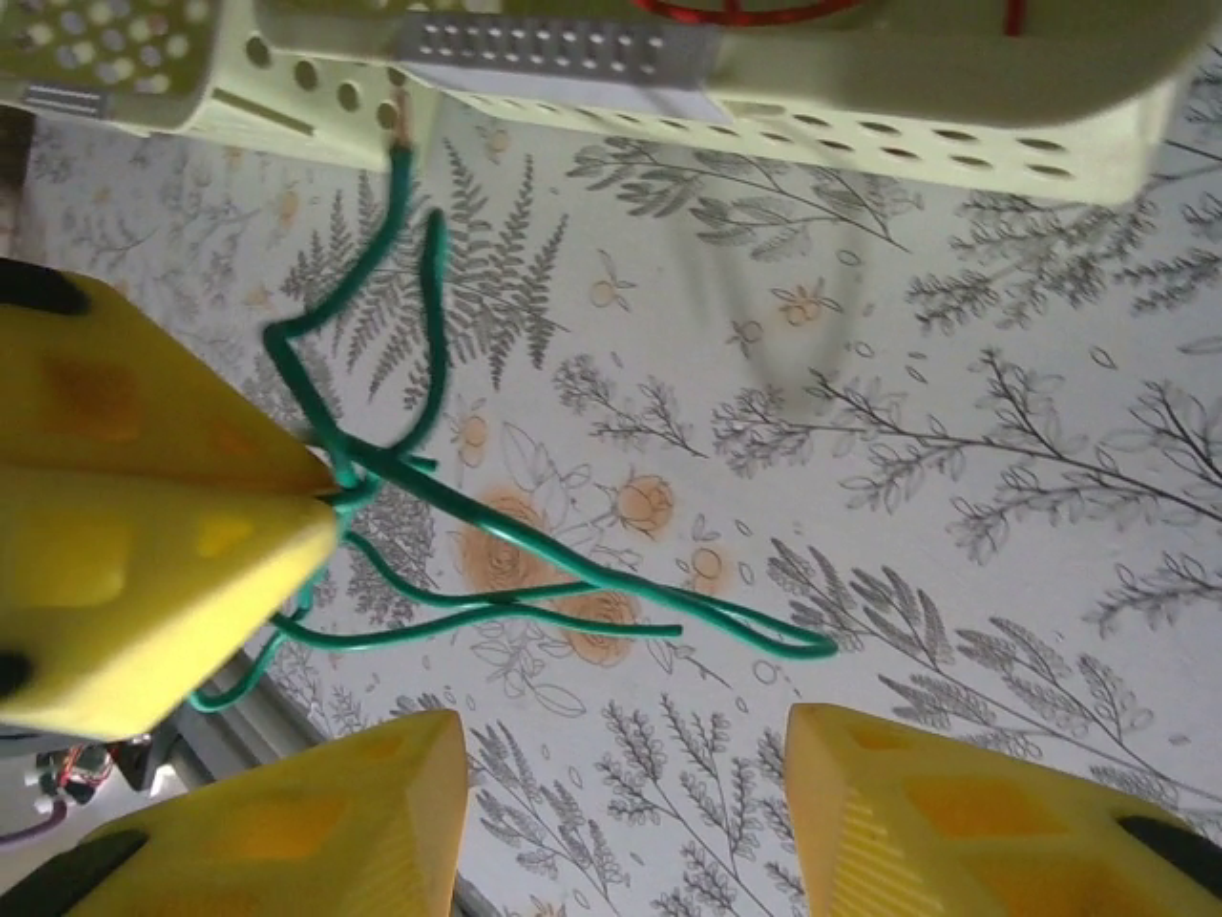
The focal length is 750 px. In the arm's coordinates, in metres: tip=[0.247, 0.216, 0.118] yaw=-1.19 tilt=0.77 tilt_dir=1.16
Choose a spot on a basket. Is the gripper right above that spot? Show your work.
Basket: pixel (134, 65)
Where the gripper would land: (867, 628)
Offset right in the image: about -0.321 m
Offset up in the image: about 0.246 m
Image right, in the arm's axes = (cos(yaw), sin(yaw)) = (cos(-1.19), sin(-1.19)) = (0.372, -0.928)
Image up, in the arm's axes = (-sin(yaw), cos(yaw)) = (0.928, 0.372)
Move = offset right * image right + offset up * image up = -0.321 * (0.372, -0.928) + 0.246 * (0.928, 0.372) = (0.109, 0.389) m
New position = tip + move = (0.247, 0.216) + (0.109, 0.389) = (0.356, 0.605) m
Distance to move = sqrt(0.109^2 + 0.389^2) = 0.404 m
Lined up (within 0.02 m)? 0.404 >= 0.02, so no
